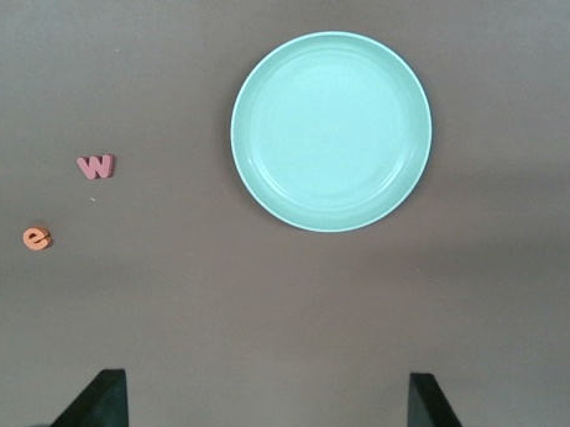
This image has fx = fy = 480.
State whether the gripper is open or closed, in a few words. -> The gripper is open.
In this picture, how far from the camera is the spot at pixel (212, 337), in m? Roughly is fine. Reply in plain English. -> I'd say 0.57 metres.
For this image, determine the depth of the green plate at (331, 132). (Unit: m) Roughly is fine. Reply in plain English. -> The depth is 0.49 metres.
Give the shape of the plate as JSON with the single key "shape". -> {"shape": "round"}
So how far away from us is the spot at pixel (445, 177) in this picture, in m? Roughly is fine. Reply in plain English. -> The depth is 0.50 metres.
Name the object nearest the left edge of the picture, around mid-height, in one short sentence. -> It is an orange letter "e".
